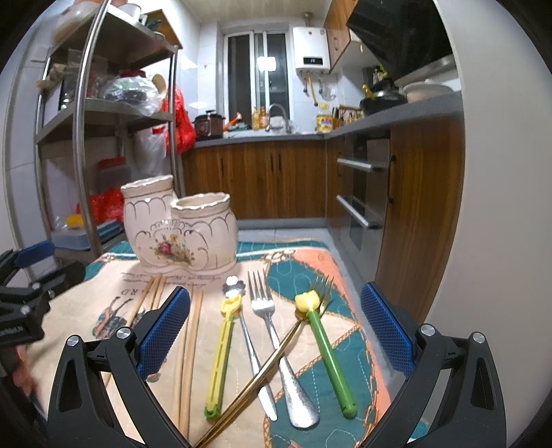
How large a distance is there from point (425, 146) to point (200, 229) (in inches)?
19.34

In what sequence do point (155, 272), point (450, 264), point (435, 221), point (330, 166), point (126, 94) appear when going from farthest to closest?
point (330, 166) → point (126, 94) → point (435, 221) → point (155, 272) → point (450, 264)

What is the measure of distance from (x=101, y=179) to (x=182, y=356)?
939 mm

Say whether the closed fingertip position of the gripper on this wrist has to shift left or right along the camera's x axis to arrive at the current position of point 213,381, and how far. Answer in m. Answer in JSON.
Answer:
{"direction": "left", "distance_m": 0.048}

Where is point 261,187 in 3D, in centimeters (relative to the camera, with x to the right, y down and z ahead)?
(-12.4, -32.4, 168.1)

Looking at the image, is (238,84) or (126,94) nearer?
(126,94)

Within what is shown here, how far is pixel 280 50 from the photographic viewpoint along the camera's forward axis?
5.821ft

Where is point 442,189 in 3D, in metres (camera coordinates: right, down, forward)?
(0.342, -0.080, 0.337)

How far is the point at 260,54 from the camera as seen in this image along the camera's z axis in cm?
179.6

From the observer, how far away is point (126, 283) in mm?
244

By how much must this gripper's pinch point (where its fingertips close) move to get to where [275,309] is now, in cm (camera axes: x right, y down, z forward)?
(-0.3, 4.8, 8.1)

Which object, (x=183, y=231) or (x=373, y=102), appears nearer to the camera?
(x=183, y=231)

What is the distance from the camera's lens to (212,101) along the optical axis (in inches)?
70.39

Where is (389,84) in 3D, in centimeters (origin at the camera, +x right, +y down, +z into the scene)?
(84.3, -108.3, 116.1)

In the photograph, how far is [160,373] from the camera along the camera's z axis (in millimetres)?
125

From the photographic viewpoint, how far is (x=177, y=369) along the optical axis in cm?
13.2

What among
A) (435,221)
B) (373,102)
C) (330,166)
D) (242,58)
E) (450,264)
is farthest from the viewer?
(242,58)

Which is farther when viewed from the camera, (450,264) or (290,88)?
(290,88)

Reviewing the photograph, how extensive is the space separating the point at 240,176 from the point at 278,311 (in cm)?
155.7

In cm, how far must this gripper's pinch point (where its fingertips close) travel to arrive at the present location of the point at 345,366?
8.9

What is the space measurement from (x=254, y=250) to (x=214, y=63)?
2244 mm

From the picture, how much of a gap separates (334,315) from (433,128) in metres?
0.434

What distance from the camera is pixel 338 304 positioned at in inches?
8.26

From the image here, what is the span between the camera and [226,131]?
2.065 metres

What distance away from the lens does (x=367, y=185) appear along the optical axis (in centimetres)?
79.4

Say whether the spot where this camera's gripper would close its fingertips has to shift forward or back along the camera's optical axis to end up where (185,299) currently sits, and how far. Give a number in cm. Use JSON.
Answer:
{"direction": "back", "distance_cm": 2.7}

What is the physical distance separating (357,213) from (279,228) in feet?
3.301
